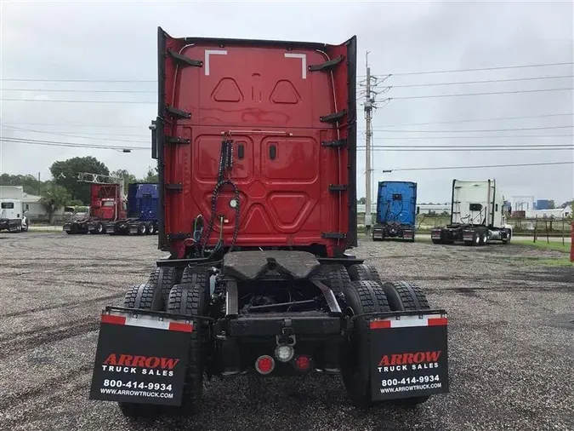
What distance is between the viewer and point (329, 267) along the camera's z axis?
4.57 m

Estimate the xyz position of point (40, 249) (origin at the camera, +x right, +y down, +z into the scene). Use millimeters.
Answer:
(-11075, 1509, 20328)

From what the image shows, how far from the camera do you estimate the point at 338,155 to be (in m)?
4.86

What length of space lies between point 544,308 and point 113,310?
768 centimetres

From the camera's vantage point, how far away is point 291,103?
488 centimetres

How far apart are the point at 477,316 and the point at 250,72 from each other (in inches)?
208

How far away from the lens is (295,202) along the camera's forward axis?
4883mm

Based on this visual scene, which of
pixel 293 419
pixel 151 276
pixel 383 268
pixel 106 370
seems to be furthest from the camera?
pixel 383 268

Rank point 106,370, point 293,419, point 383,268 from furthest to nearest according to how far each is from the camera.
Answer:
point 383,268, point 293,419, point 106,370

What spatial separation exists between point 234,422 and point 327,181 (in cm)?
255

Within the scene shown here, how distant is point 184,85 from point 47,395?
3.20m

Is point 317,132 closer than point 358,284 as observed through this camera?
No

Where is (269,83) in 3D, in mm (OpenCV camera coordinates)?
(-183, -1422, 4867)

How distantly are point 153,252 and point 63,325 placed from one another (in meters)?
12.8

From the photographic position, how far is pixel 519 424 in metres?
3.50

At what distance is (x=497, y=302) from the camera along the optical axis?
335 inches

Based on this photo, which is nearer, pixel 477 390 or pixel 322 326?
pixel 322 326

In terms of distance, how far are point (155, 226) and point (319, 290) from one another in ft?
101

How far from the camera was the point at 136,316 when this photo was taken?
3.01 meters

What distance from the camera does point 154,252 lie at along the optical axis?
62.4ft

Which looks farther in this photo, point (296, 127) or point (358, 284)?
point (296, 127)

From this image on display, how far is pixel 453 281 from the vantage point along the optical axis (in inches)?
440

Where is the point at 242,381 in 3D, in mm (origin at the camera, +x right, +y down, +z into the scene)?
(-430, 1610, 4406)
